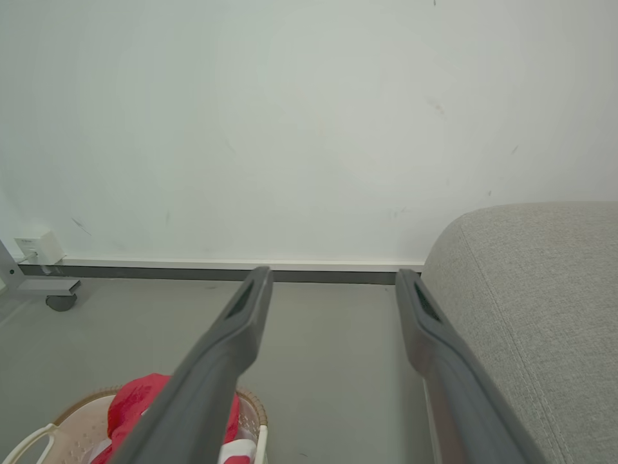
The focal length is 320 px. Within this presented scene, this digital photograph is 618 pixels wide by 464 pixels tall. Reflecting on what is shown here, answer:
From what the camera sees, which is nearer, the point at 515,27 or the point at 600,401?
the point at 600,401

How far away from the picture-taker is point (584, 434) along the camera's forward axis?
0.168 meters

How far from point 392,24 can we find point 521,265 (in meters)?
0.460

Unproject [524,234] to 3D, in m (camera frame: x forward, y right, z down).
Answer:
(0.340, 0.250, 0.002)

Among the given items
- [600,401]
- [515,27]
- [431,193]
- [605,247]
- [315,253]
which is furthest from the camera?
[315,253]

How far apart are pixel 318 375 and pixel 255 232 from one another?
379 millimetres

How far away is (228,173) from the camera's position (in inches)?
28.91

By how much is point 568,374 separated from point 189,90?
736 mm

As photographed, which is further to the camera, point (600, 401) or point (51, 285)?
point (51, 285)

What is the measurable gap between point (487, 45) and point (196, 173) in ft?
2.080

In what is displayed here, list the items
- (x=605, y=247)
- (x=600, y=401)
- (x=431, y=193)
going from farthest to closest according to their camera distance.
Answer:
(x=431, y=193)
(x=605, y=247)
(x=600, y=401)

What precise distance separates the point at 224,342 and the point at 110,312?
924 mm

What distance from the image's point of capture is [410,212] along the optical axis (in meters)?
0.702

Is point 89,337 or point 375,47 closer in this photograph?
point 375,47

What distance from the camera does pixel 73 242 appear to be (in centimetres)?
92.6

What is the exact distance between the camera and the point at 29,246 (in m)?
0.896

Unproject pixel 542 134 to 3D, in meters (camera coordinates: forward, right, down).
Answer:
(0.571, 0.449, -0.191)

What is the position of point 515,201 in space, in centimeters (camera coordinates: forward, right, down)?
(64.1, 44.5, -6.8)

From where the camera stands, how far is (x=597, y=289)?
24.3cm

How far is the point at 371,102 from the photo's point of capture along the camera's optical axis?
606 mm

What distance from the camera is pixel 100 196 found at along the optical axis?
0.829 metres

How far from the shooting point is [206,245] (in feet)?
2.794

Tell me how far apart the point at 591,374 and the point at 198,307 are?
0.799m
